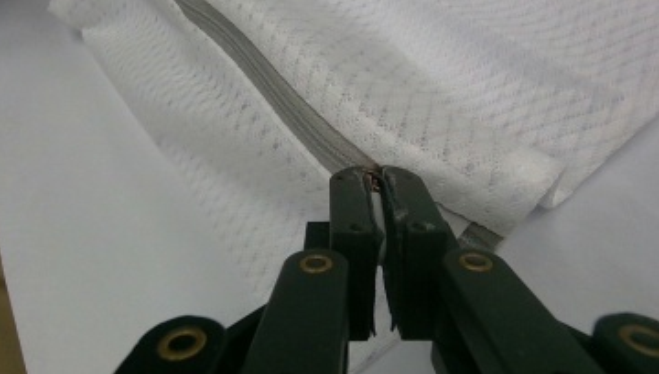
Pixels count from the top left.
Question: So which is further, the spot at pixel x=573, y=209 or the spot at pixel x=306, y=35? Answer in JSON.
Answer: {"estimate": "spot at pixel x=306, y=35"}

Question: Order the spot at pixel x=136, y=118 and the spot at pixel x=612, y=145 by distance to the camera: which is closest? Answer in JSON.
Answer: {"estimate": "spot at pixel x=612, y=145"}

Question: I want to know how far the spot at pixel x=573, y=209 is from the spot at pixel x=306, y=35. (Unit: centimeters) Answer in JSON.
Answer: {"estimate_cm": 13.0}

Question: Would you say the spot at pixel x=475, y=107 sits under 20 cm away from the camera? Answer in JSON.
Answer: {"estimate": true}

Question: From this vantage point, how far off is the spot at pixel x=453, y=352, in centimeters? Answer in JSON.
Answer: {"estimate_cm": 7.1}

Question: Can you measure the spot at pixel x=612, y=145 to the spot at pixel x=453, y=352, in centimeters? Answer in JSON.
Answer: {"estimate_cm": 10.5}

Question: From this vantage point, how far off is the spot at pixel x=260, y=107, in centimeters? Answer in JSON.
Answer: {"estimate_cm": 18.2}

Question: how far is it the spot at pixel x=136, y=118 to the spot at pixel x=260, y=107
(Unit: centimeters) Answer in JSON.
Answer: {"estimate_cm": 8.0}

